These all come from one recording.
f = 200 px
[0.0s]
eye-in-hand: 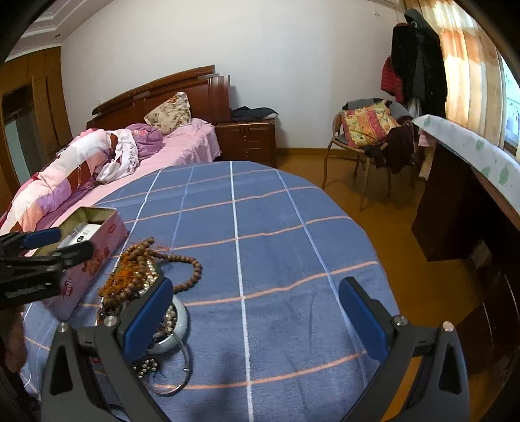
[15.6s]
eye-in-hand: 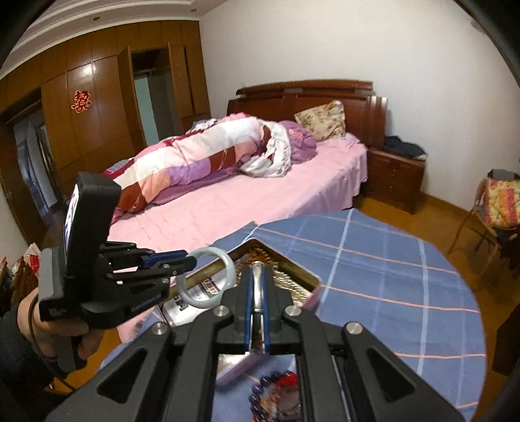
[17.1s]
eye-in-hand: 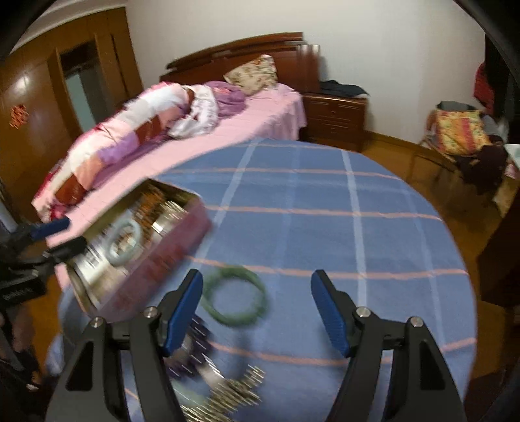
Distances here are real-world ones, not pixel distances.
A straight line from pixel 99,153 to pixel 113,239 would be 0.78 m long.
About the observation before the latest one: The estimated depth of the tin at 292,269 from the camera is 0.29 m.
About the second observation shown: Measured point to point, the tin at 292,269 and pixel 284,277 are 0.02 m apart.
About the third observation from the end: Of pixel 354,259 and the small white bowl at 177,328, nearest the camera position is the small white bowl at 177,328.
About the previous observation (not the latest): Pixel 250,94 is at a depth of 2.17 m.
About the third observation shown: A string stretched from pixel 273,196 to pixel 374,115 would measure 1.94 m.
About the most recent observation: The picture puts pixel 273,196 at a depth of 0.28 m.
